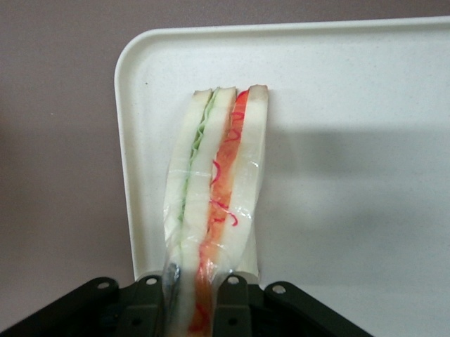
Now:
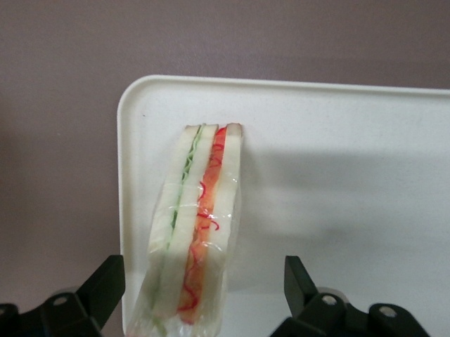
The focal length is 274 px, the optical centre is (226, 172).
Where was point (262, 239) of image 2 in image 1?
[295, 223]
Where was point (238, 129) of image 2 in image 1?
[263, 92]
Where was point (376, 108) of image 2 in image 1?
[442, 49]
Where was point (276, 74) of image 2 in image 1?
[307, 16]
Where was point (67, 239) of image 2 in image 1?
[72, 233]
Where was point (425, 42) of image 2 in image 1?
out of view
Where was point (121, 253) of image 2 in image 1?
[132, 246]
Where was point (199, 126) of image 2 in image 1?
[210, 90]
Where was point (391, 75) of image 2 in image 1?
out of view
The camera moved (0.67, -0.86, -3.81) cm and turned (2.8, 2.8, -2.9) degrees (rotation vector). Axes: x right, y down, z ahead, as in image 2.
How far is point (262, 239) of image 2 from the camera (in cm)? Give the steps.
In image 1: (295, 223)
Lens distortion: small
Corrected for the turn = (295, 223) rotated by (-2.8, -2.8, 2.9) degrees = (279, 239)
Parallax in x = 279 - 262 = 17 px
Pixels from centre = 279 - 226 = 53 px
Depth = (focal length * move right - pixels from centre * move ahead) / parallax = (274 * 0.67 - 53 * (-3.81)) / 17 = (183.58 - (-201.93)) / 17 = 385.51 / 17 = 22.7 cm
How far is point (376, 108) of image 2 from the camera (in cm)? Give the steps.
In image 1: (442, 49)
Lens distortion: small
Corrected for the turn = (442, 49) rotated by (-2.8, -2.8, 2.9) degrees = (423, 79)
Parallax in x = 423 - 376 = 47 px
Pixels from centre = 423 - 226 = 197 px
Depth = (focal length * move right - pixels from centre * move ahead) / parallax = (274 * 0.67 - 197 * (-3.81)) / 47 = (183.58 - (-750.57)) / 47 = 934.15 / 47 = 19.9 cm
